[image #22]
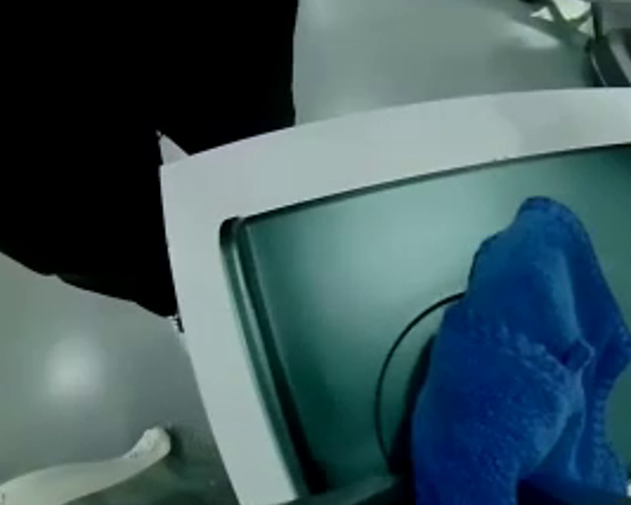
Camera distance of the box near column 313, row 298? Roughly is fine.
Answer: 116 mm from the camera.
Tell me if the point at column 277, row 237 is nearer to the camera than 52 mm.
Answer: no
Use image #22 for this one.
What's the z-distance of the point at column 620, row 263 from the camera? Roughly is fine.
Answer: The camera is 105 mm from the point at column 620, row 263.
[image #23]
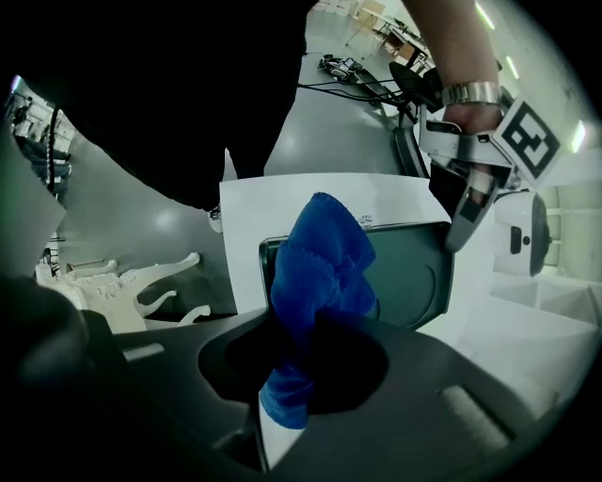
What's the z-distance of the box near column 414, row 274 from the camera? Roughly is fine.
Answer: Around 135 mm.
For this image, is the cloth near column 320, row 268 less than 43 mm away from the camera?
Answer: no
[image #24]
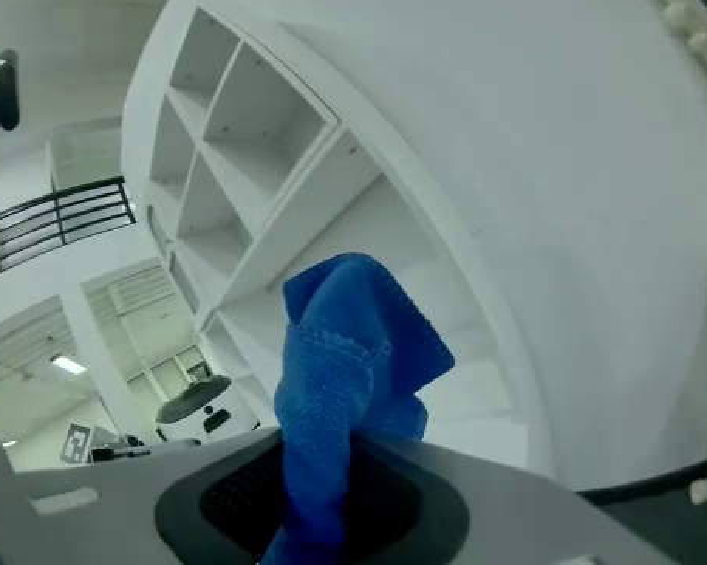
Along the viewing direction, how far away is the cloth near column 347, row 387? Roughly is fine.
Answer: About 86 mm from the camera.
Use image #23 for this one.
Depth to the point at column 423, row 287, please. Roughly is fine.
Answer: Somewhere near 138 mm.
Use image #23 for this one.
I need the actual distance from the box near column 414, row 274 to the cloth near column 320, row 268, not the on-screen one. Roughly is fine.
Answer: Just about 131 mm.
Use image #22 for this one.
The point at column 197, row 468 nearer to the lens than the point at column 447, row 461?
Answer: no
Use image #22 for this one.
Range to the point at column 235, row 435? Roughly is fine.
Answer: It's roughly 174 mm from the lens.
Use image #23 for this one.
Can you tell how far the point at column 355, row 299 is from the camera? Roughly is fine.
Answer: It's 101 mm away.
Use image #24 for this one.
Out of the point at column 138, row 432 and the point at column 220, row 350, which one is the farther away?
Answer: Farther: the point at column 138, row 432
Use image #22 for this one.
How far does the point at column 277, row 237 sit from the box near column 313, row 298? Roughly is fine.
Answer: Straight line: 24 mm.
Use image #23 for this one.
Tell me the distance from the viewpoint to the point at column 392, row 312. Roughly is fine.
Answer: About 131 mm from the camera.
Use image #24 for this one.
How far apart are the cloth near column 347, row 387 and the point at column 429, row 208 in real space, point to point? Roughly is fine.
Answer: Estimated: 272 mm.
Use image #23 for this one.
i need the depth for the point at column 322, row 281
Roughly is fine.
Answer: Roughly 86 mm.
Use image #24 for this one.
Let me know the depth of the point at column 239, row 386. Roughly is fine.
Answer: 862 mm or so.
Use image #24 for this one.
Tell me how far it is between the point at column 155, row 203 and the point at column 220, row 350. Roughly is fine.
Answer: Around 656 mm, point to point.
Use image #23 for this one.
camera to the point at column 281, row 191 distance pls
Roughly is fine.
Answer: Looks like 180 mm.
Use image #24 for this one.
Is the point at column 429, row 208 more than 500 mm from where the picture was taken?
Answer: no
